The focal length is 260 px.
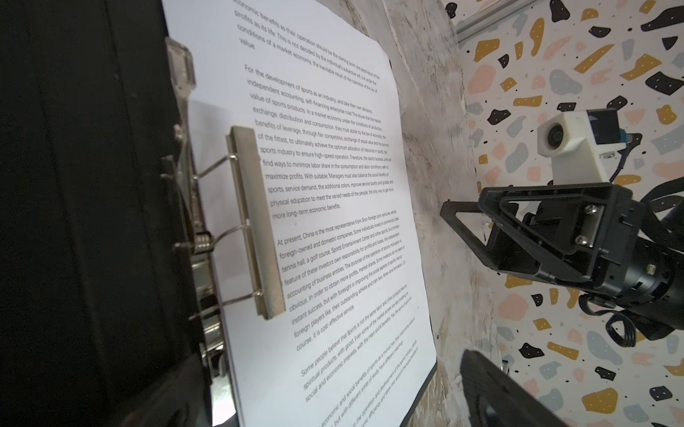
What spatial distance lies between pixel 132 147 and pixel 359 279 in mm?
144

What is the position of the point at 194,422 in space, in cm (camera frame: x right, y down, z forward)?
(-4.9, 6.5, 8.2)

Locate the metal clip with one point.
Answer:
(255, 219)

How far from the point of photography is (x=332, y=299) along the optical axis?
157mm

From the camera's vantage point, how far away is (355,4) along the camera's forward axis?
240mm

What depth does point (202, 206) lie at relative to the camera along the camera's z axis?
103 mm

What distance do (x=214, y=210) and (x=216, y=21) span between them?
8.4cm

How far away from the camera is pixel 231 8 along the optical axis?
12.9 cm

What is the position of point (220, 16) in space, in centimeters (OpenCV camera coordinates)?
(-5.8, -8.6, 12.3)

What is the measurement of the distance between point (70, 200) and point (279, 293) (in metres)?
0.083

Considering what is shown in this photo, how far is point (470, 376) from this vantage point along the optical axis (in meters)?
0.087

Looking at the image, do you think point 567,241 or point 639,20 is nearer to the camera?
point 567,241

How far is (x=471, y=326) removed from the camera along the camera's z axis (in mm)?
407

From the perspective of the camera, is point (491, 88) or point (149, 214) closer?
point (149, 214)

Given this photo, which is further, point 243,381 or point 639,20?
point 639,20

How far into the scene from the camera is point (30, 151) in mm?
68

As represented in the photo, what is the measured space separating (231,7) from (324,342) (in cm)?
17.1

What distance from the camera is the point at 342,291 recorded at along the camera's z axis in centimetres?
16.7
